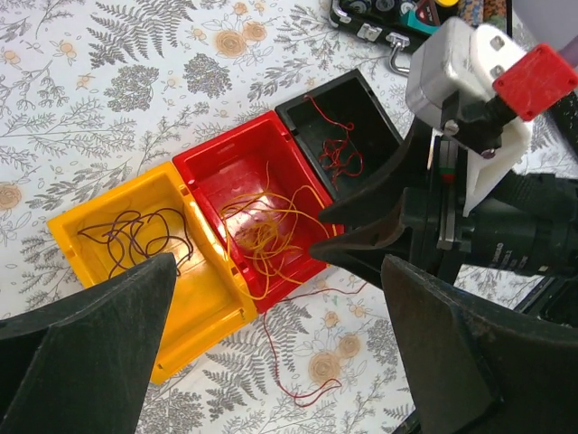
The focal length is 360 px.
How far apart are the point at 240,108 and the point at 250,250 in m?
0.182

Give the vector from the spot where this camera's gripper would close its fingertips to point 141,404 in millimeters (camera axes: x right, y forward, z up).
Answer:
(-46, -32, -43)

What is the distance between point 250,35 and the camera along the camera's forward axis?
474 millimetres

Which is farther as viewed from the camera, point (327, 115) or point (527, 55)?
point (327, 115)

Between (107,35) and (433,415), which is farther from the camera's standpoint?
(107,35)

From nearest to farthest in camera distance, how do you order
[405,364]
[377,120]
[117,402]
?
[117,402], [405,364], [377,120]

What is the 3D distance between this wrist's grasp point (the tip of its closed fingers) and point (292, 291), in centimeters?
28.3

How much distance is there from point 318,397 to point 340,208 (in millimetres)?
253

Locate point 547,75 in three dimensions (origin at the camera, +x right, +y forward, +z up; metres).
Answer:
(0.096, 0.127, 0.052)

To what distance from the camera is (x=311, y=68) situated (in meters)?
0.489

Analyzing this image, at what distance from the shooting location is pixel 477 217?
7.44 inches

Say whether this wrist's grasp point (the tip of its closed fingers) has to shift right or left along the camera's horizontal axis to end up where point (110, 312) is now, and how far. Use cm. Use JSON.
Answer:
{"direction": "left", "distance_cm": 4.4}

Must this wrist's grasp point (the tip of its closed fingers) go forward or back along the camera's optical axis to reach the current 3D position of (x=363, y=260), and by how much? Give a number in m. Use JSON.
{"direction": "forward", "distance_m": 0.097}

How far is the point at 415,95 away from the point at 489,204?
8.4 centimetres

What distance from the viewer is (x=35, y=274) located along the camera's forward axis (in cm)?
35.8

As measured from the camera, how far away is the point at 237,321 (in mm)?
365

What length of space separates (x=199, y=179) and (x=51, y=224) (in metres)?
0.157

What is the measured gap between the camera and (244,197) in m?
0.426

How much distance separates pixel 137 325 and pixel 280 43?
0.464m

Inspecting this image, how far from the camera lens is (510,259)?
0.191 m

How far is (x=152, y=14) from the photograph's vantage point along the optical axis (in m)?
0.443

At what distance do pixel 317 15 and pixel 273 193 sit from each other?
280 millimetres

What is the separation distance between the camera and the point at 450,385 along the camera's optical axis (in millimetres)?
90

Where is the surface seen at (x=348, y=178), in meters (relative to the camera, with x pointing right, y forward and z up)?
(0.087, 0.466, 0.055)

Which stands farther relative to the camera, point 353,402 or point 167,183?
point 353,402

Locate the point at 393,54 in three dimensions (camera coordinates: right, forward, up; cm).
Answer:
(16.1, 50.7, 23.8)

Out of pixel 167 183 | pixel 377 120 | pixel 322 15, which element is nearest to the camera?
pixel 167 183
